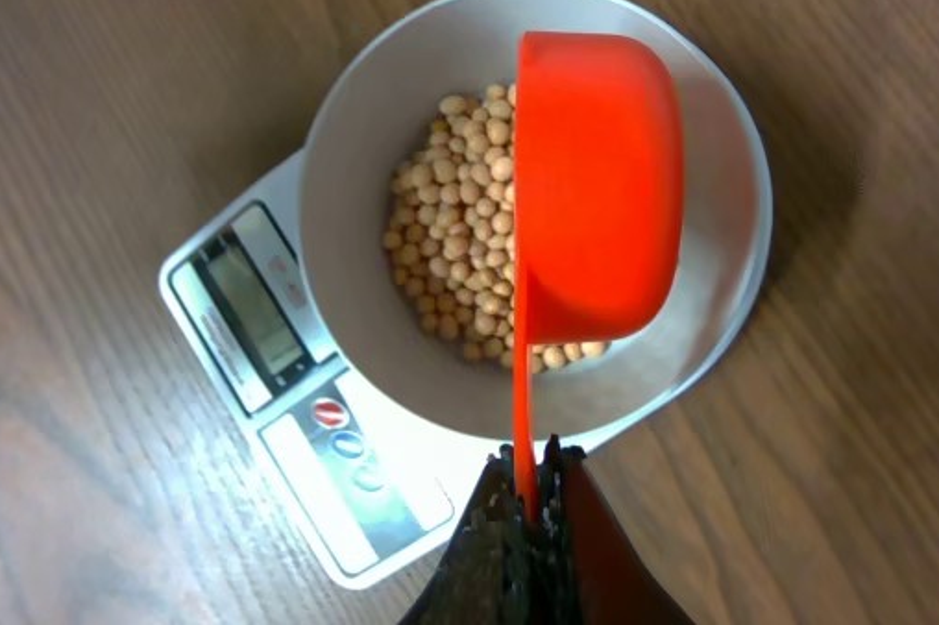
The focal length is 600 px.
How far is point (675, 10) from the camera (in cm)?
22.8
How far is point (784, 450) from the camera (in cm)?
22.2
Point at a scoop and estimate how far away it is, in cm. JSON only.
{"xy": [599, 132], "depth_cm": 9.5}
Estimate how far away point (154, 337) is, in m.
0.26
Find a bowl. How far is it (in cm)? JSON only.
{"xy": [446, 50], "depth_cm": 16.8}
